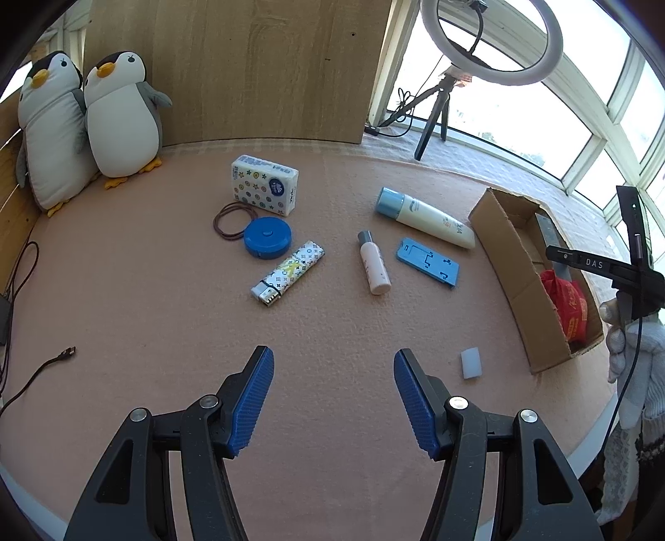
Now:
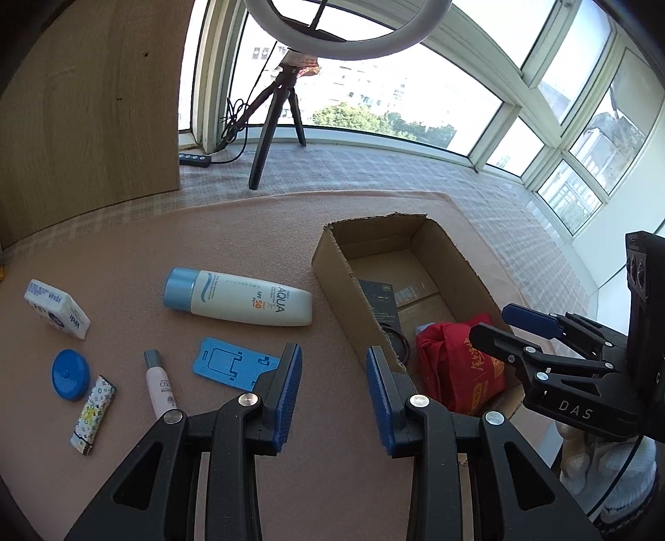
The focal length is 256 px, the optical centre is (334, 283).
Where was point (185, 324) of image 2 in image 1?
[387, 226]
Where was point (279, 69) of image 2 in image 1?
[442, 76]
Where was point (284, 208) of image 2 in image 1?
[443, 178]
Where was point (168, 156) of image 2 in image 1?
[358, 115]
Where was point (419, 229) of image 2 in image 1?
[532, 216]
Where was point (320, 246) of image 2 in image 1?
[480, 202]
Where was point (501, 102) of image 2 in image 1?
[590, 134]
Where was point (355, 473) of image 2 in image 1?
[497, 360]
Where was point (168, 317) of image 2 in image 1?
[372, 218]
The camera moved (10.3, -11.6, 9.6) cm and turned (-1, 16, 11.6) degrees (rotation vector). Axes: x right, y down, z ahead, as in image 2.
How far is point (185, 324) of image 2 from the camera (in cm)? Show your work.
In image 1: (387, 226)
Lens distortion: too large to triangulate
Depth ≈ 21.0 cm
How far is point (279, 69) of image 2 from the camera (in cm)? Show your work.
In image 1: (442, 76)
Lens distortion: too large to triangulate
Depth ≈ 27.3 cm
